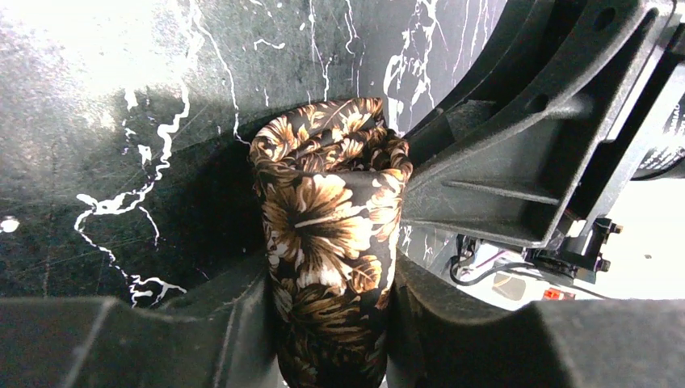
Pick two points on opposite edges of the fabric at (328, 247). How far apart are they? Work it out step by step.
Physical size ≈ 3.3 cm
Opposite edges: (268, 256), (396, 238)
Size in pixels = sqrt((396 - 268)^2 + (256 - 238)^2) = 129 px
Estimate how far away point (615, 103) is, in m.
0.12
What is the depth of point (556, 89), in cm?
12.3
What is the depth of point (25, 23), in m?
0.07
